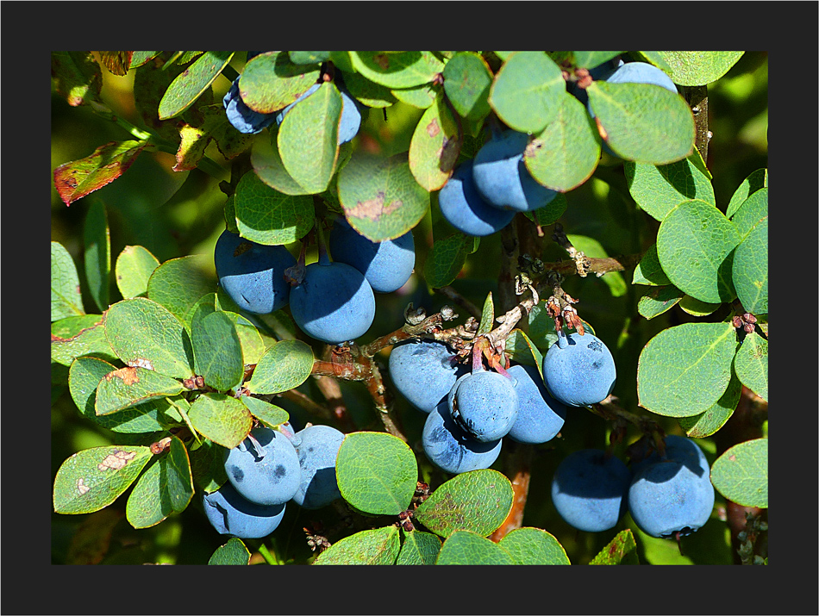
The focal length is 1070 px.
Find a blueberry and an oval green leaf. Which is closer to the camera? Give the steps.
Blueberry: at (672, 490), depth ≈ 12.4 cm
Oval green leaf: at (643, 121), depth ≈ 10.2 cm
Depths: 10.2 < 12.4
Answer: oval green leaf
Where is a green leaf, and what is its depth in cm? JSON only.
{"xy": [97, 254], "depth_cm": 13.7}
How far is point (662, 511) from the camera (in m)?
0.124
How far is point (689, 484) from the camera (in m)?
0.125
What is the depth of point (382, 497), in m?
0.114
